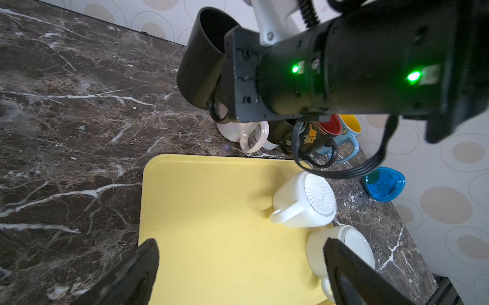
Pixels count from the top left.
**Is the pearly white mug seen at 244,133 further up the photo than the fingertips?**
Yes.

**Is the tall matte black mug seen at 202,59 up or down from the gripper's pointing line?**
Up.

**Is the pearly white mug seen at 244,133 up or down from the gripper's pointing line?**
Down.

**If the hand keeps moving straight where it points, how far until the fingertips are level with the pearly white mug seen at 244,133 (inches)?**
10.9 in.

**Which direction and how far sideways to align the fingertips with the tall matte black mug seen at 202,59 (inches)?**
Left by 1.7 in.

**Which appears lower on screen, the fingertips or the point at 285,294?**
The point at 285,294.

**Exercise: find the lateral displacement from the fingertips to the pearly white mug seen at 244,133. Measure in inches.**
Right by 0.4 in.

